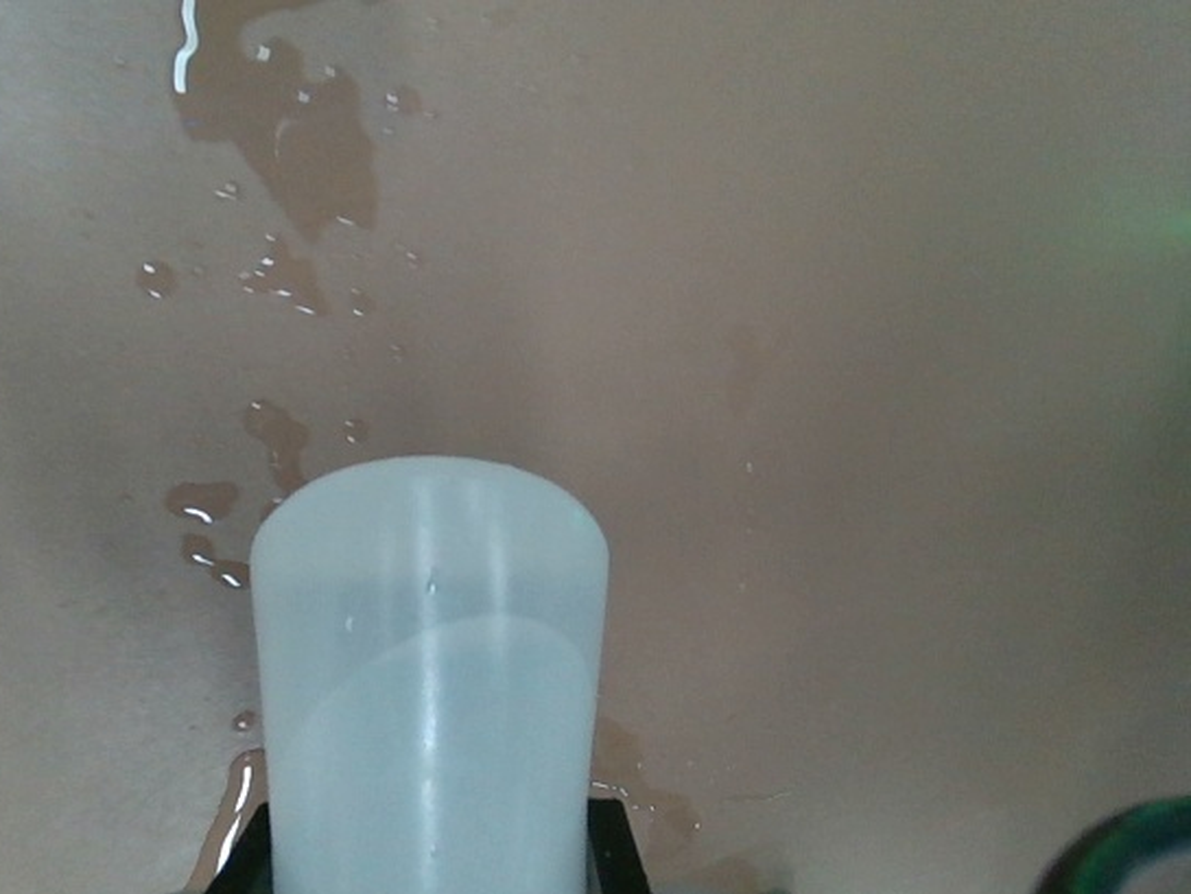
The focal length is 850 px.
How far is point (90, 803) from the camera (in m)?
0.31
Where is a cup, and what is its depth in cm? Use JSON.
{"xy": [431, 589], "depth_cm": 11.5}
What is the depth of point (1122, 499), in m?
0.52
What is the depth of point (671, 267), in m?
0.33
